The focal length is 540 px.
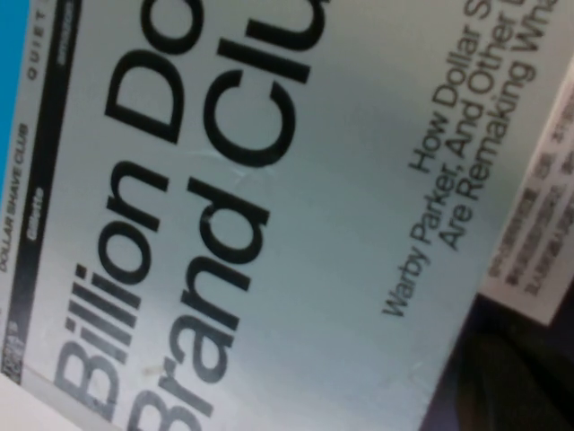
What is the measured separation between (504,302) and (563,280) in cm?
1.4

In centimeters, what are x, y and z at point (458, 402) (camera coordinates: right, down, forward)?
(3.8, 3.8, 12.0)

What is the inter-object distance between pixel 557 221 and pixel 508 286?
0.018 m

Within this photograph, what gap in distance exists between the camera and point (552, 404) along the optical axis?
0.283 ft

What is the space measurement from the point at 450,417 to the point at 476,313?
27 millimetres

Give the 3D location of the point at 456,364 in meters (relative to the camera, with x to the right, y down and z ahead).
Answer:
(0.041, 0.033, 0.132)

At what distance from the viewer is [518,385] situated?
0.091 meters

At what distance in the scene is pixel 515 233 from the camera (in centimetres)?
12.5

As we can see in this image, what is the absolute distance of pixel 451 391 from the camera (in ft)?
0.439

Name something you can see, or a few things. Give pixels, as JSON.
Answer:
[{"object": "grey cover lettering", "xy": [179, 225]}]

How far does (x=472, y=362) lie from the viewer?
10.9cm

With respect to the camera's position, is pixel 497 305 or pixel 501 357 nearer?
pixel 501 357

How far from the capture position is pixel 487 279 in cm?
12.9

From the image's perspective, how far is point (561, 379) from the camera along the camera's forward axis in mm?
94

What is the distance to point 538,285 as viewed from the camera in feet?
0.407
